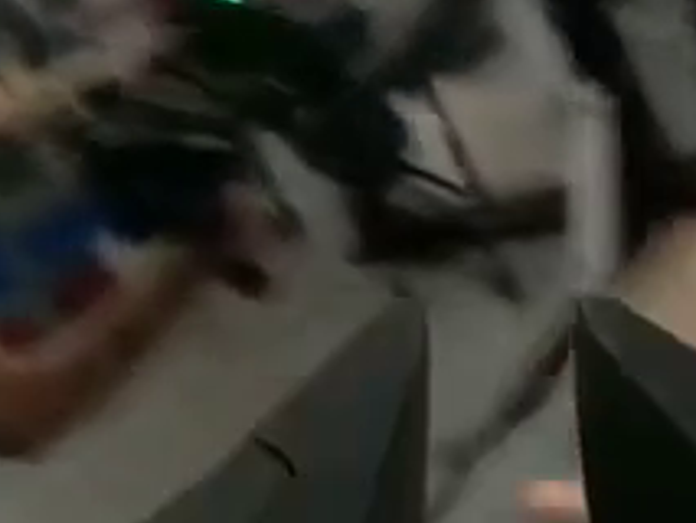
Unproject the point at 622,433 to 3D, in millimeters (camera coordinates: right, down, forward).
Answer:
(24, 15, 91)

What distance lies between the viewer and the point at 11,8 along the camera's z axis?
3733mm

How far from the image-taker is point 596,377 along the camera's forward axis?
98 millimetres

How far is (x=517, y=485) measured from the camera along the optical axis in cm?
53.3

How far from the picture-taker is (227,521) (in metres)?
0.07

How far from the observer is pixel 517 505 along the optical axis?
0.51 m

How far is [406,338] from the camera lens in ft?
0.34

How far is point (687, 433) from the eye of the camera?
0.255 ft

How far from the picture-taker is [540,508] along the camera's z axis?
1.619ft

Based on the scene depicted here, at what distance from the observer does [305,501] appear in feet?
0.23
